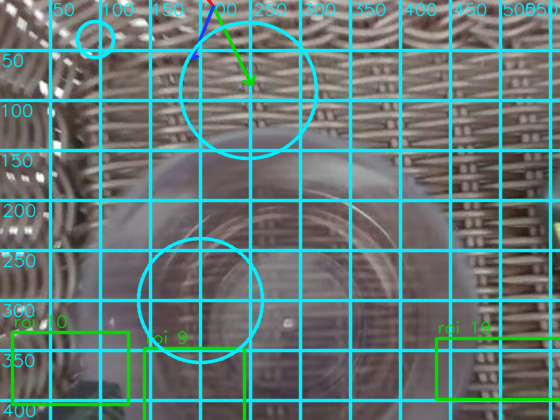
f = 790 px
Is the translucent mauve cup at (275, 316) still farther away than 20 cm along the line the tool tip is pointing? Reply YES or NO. NO
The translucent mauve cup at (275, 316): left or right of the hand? left
